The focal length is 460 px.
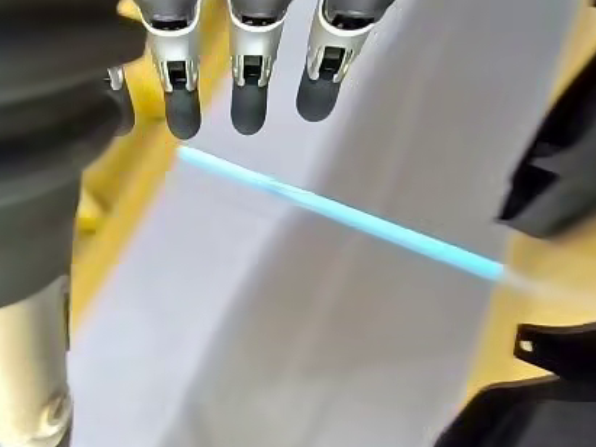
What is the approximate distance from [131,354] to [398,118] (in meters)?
0.55

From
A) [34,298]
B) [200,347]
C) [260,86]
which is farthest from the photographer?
[200,347]

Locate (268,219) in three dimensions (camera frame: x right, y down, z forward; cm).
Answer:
(-4.5, -0.6, 69.4)

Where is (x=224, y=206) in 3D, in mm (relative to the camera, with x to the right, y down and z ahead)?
(-115, -26, 699)

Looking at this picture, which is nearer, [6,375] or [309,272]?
[6,375]

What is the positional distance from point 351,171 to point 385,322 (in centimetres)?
23.6

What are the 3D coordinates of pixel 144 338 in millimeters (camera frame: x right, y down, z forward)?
(-218, 164, 630)

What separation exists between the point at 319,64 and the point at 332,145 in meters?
0.61

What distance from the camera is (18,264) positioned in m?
0.07

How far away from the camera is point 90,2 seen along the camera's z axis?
0.178 ft

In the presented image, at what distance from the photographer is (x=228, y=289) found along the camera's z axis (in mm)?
656

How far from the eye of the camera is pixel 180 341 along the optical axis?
630 millimetres

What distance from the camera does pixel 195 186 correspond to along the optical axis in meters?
0.71

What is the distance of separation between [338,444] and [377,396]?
0.255ft

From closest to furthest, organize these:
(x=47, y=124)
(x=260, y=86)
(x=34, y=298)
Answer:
1. (x=47, y=124)
2. (x=34, y=298)
3. (x=260, y=86)

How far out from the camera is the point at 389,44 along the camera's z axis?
0.82 meters

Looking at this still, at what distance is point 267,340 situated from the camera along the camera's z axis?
2.080 feet

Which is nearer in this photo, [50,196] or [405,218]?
[50,196]

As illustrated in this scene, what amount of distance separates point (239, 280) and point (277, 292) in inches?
2.25

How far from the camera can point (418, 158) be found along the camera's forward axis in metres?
0.74

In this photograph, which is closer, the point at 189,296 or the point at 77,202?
the point at 77,202

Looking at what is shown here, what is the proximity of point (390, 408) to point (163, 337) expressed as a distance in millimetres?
316

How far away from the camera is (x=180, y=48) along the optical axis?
0.13m
